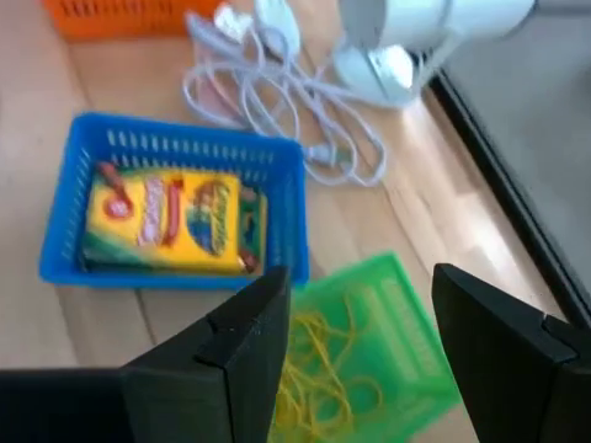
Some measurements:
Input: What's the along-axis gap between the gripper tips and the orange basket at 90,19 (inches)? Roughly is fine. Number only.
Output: 10
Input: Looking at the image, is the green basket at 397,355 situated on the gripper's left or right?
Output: right
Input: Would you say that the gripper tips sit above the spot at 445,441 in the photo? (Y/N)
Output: Y
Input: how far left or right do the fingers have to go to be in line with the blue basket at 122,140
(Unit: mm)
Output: left 157
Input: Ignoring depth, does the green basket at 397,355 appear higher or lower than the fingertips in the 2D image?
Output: lower
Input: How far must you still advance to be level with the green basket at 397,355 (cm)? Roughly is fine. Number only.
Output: 16
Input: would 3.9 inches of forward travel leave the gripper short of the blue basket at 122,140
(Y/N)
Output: Y
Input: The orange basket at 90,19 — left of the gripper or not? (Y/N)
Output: Y
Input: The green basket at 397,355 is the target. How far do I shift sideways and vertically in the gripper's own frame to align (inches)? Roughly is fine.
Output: right 2, then down 6
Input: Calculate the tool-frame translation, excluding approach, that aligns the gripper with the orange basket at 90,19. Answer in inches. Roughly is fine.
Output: left 8, then up 4
